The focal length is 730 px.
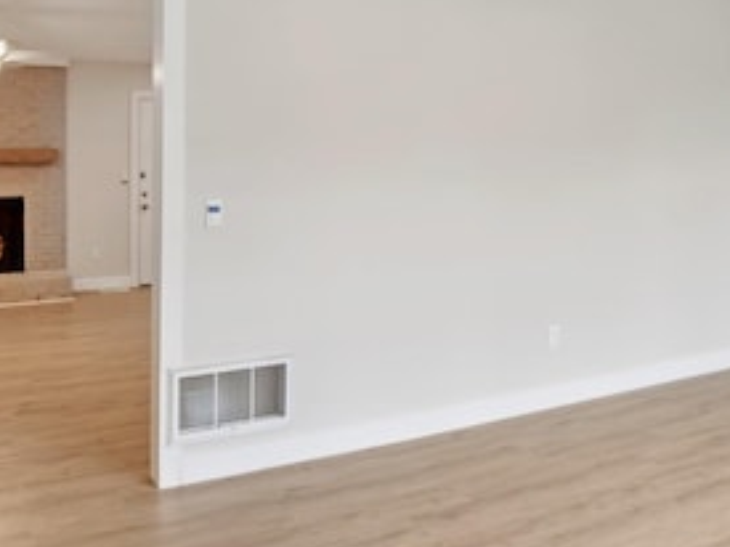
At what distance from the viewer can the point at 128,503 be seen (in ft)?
10.1

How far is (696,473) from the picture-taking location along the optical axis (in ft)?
11.8

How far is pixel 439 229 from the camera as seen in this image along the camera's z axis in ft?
12.5

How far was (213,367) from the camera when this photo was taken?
127 inches

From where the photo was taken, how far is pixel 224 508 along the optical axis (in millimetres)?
3087

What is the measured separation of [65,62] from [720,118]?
237 inches

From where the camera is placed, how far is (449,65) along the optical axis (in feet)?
12.2

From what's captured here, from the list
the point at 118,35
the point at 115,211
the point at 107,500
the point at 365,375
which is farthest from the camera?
the point at 115,211

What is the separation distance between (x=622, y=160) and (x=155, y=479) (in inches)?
123

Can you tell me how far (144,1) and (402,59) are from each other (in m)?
2.21

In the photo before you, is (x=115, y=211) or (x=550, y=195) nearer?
(x=550, y=195)

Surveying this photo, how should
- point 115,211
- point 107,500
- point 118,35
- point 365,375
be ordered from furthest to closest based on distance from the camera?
point 115,211 → point 118,35 → point 365,375 → point 107,500

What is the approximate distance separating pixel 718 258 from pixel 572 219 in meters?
1.33

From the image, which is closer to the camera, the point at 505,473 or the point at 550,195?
the point at 505,473

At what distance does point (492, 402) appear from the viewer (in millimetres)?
4108

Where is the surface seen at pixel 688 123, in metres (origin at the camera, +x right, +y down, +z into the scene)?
(2.01, -0.97, 4.73)

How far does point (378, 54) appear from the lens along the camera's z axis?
3484 mm

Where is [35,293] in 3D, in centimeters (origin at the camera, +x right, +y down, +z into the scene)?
(-327, 18, 704)

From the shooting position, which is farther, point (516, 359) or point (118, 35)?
point (118, 35)

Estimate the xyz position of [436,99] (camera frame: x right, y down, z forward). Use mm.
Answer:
(353, -902, 3697)

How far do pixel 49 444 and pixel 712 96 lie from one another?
4.43 metres

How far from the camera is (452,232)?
12.6ft

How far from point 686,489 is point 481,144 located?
1.79m
